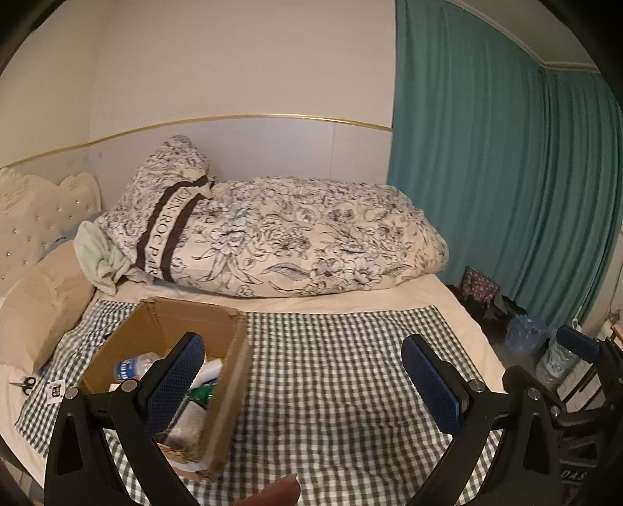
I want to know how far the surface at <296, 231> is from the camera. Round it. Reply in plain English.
Around 0.73 meters.
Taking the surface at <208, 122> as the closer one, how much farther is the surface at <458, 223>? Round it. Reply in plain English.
by 0.36 meters
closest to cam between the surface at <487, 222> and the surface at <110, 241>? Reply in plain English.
The surface at <110, 241>, by the look of it.
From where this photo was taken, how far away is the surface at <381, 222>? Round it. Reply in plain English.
The surface at <381, 222> sits about 0.81 meters away.
